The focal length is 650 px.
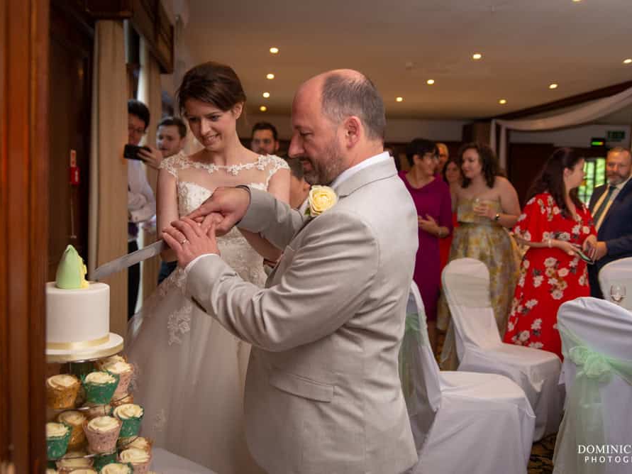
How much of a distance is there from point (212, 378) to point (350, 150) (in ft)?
3.40

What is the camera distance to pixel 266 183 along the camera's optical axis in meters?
2.29

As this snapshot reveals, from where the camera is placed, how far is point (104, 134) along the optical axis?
3.59 meters

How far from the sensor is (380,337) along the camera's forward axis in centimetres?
144

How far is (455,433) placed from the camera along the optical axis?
276 centimetres

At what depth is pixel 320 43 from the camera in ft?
24.2

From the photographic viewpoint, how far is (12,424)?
770 millimetres

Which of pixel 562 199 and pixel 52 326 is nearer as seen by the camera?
pixel 52 326

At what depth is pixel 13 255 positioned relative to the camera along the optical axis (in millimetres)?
747

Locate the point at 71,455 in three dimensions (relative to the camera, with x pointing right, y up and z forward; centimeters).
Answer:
(-47, -42, 125)

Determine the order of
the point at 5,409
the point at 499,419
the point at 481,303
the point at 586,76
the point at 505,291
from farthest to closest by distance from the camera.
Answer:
1. the point at 586,76
2. the point at 505,291
3. the point at 481,303
4. the point at 499,419
5. the point at 5,409

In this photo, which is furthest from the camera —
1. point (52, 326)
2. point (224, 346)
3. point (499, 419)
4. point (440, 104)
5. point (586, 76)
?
point (440, 104)

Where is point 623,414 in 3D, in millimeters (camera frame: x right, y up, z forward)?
(1126, -650, 2345)

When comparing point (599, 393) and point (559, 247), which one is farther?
point (559, 247)

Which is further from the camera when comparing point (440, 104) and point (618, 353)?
point (440, 104)

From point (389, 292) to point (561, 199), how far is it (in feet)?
9.85

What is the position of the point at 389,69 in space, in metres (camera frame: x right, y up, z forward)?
(1.00, 2.28, 8.83)

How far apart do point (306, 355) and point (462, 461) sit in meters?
1.65

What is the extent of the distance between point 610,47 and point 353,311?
7023mm

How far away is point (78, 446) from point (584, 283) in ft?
11.4

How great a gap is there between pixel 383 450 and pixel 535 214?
299cm

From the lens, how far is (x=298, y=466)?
1.42m

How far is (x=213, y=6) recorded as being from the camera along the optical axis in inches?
239
